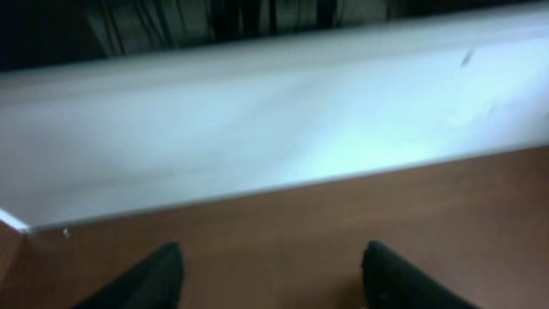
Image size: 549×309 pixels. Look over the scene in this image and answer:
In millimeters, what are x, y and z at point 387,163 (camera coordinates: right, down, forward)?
(312, 23, 779)

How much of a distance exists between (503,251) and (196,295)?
0.69 metres

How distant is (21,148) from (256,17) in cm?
51.4

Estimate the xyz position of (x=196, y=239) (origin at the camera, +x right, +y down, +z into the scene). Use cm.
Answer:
(-19.5, 20.4, 67.9)

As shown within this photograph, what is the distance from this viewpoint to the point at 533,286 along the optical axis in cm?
57.3

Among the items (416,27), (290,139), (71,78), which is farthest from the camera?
(290,139)

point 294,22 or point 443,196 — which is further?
point 443,196

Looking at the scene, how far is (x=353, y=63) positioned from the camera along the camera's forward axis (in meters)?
0.52

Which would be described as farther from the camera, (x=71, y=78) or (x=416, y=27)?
(x=416, y=27)

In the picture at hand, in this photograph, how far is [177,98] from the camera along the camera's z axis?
510 millimetres

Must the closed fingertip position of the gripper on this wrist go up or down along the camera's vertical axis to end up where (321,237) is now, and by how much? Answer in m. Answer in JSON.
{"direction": "down", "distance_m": 0.163}

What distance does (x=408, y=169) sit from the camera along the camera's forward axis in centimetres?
79.1

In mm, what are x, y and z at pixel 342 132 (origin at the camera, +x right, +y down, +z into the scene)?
(157, -53, 654)

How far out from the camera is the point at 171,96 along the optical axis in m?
0.51

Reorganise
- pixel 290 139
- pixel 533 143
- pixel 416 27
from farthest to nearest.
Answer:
1. pixel 533 143
2. pixel 290 139
3. pixel 416 27

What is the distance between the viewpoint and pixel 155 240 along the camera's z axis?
0.68m

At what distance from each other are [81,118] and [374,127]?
60.9cm

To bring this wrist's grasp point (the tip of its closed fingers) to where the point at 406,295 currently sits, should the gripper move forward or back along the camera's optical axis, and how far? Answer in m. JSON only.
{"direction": "back", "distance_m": 0.030}

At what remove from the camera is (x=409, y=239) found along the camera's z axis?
653 millimetres

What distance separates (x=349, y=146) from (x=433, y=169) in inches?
11.32

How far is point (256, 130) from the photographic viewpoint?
60.1cm

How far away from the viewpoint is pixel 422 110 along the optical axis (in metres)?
0.64

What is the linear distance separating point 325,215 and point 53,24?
66.1 cm

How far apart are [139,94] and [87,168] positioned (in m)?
0.24

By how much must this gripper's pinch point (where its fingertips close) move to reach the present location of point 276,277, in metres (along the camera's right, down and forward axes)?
(0.003, 0.234, 0.513)

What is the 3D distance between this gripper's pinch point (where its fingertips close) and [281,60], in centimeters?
44.3

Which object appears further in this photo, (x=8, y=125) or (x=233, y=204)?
(x=233, y=204)
